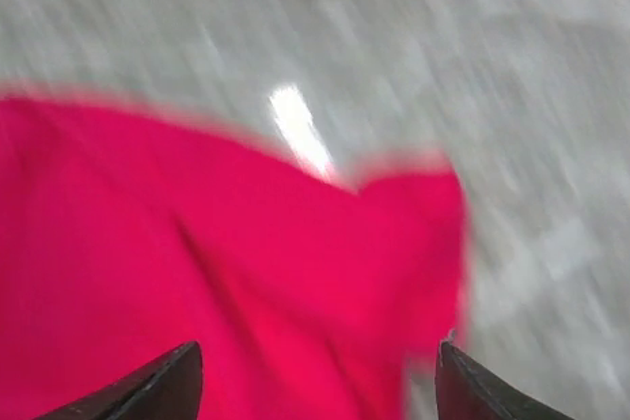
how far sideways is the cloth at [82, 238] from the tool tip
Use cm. left 13.4 cm
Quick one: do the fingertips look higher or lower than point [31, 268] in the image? lower
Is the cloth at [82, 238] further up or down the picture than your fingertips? up
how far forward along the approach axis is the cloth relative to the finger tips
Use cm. approximately 12.6 cm
